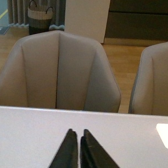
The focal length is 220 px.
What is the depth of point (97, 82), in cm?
80.2
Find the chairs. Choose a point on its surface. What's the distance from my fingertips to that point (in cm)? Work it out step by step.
Where the fingertips would meet: pixel (76, 135), depth ≈ 10.2 cm
Chairs: pixel (57, 71), depth ≈ 86.5 cm
Ahead = object depth - fingertip depth = 86.5 - 10.2 = 76.3 cm
Right of the fingertips ≈ -0.9 cm
Down from the fingertips ≈ -9.2 cm
Distance = √(ahead² + right² + down²) = √(76.3² + (-0.9)² + (-9.2)²) = 76.9 cm
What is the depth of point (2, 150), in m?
0.578
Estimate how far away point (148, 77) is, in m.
0.771
